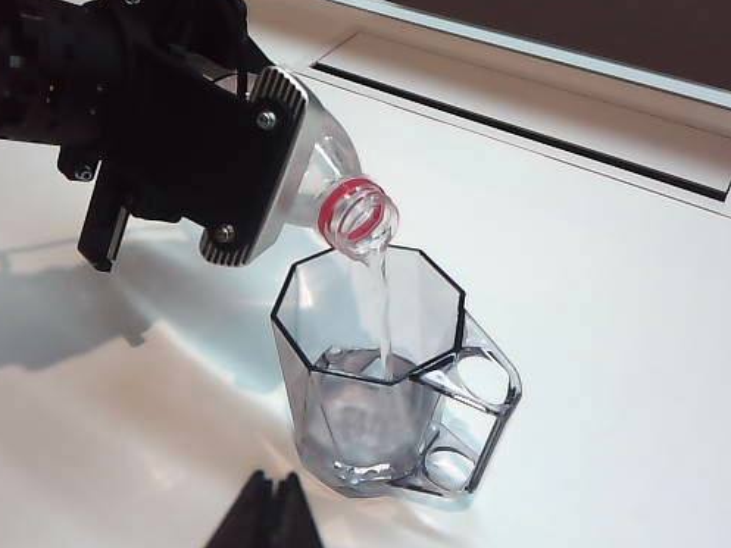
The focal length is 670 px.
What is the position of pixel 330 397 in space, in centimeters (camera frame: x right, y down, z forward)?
(-1.4, 5.0, 27.2)

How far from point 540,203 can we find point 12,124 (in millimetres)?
357

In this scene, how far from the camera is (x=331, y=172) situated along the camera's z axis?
0.267 metres

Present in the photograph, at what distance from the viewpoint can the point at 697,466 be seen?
341 mm

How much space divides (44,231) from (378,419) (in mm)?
295

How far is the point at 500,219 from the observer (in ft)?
1.552

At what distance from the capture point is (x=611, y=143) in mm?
543

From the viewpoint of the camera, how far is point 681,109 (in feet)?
1.909

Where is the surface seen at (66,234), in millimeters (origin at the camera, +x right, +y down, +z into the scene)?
(-202, -27, 447)

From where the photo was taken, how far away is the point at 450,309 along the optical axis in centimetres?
28.3

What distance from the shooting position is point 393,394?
10.38 inches

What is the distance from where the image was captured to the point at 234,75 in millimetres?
281

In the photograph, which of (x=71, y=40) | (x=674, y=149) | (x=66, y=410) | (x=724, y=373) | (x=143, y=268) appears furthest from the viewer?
(x=674, y=149)

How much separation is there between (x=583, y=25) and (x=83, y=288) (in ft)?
1.544

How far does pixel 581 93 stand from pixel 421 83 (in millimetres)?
142

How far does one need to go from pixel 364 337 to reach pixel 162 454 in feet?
0.380

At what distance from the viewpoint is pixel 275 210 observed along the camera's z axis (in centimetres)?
24.7

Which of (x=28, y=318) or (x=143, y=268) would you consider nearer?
(x=28, y=318)

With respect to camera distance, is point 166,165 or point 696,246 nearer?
point 166,165

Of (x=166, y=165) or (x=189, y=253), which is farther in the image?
(x=189, y=253)

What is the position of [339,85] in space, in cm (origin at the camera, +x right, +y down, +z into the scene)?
(-2.4, -17.1, 59.9)

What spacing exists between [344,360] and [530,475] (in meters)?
0.106

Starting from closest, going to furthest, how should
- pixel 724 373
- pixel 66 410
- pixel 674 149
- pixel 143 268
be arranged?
pixel 66 410 < pixel 724 373 < pixel 143 268 < pixel 674 149
